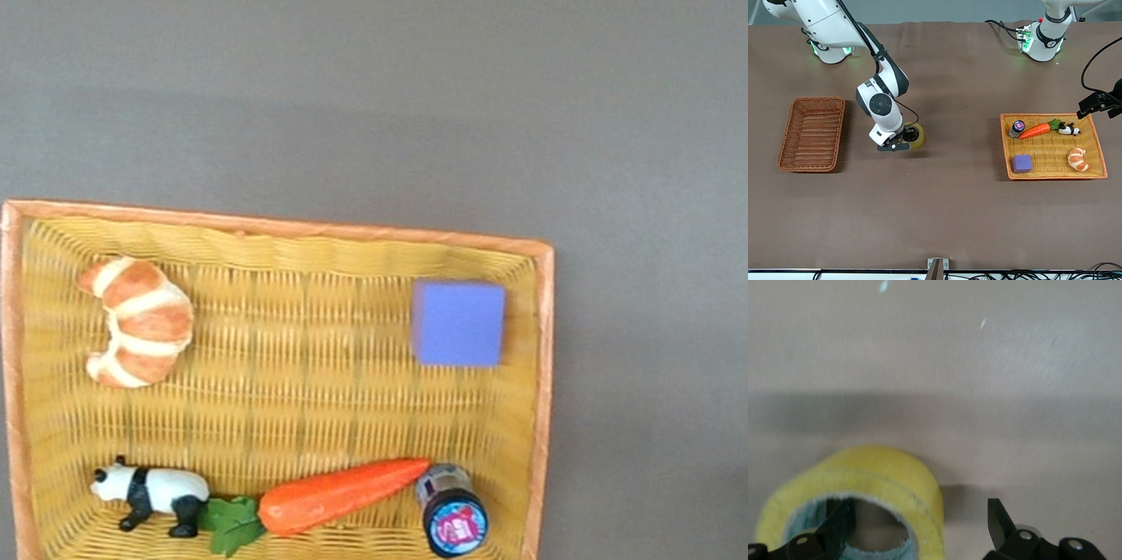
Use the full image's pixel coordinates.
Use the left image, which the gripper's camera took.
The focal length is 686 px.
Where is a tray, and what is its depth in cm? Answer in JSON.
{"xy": [542, 417], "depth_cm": 52.7}
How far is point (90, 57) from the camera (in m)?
0.519
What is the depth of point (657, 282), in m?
0.593
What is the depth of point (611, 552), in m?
0.627
